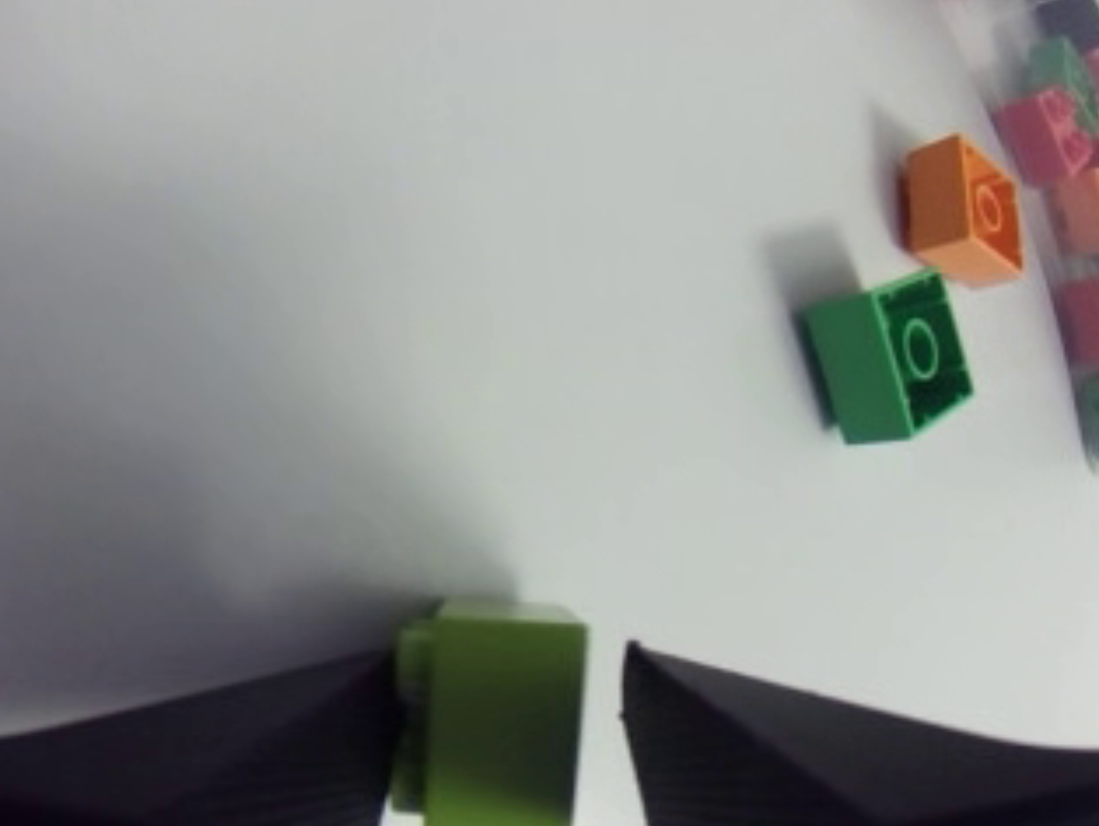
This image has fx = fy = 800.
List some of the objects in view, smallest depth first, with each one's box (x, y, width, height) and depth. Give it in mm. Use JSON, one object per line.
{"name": "green toy brick", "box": [805, 273, 168, 171], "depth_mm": 149}
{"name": "orange toy brick", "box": [903, 133, 123, 154], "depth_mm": 173}
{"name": "red toy brick", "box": [994, 88, 102, 101], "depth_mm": 215}

